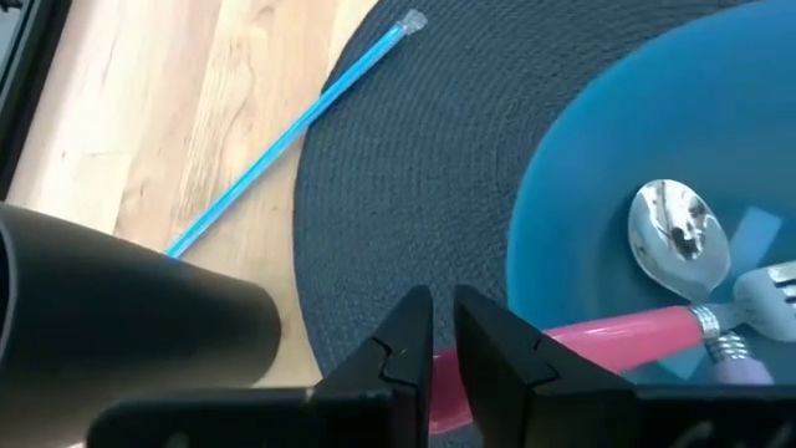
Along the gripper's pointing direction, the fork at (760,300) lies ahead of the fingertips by 3 centimeters.
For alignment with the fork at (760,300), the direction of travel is right.
